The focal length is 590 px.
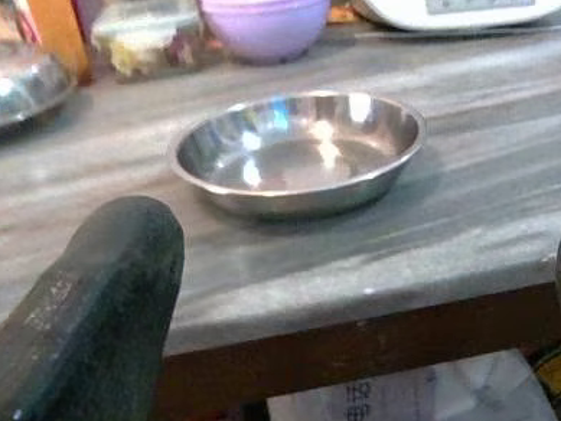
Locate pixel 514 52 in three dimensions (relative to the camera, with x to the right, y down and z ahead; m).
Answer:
(0.239, -0.162, 0.576)

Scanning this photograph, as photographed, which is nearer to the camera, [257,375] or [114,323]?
[114,323]

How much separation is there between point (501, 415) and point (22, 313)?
778mm

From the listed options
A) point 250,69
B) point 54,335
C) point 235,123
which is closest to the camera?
point 54,335

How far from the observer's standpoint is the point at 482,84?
1.640ft

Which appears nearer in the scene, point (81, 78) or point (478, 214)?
point (478, 214)

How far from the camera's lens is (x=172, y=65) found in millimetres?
635

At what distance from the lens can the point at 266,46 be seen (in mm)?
609

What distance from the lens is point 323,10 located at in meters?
0.614

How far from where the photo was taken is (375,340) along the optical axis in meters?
0.298

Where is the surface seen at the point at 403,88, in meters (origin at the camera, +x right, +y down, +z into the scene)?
(0.110, -0.110, 0.516)

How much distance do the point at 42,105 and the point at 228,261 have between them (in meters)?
0.295

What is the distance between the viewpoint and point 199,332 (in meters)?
0.278

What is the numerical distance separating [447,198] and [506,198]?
0.112 feet

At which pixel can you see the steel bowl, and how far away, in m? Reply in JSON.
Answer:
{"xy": [299, 149], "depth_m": 0.393}

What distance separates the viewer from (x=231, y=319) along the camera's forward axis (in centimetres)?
27.8

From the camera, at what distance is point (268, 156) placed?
0.390 metres

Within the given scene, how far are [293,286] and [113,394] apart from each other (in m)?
0.219
